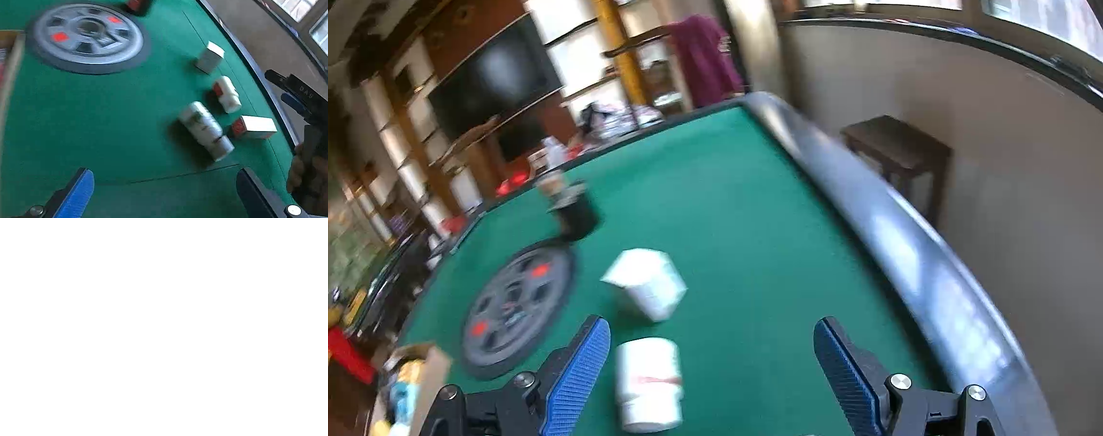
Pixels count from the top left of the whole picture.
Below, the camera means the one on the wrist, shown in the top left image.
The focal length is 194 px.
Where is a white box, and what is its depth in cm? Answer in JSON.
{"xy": [210, 57], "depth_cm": 33.7}
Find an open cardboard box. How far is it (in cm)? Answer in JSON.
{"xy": [6, 99], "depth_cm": 15.7}
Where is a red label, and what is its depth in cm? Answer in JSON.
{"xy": [218, 88], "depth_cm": 31.5}
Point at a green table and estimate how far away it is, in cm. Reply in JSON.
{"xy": [119, 109], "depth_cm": 23.2}
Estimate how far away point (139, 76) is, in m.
0.28
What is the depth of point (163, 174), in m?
0.21
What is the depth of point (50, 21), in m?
0.26
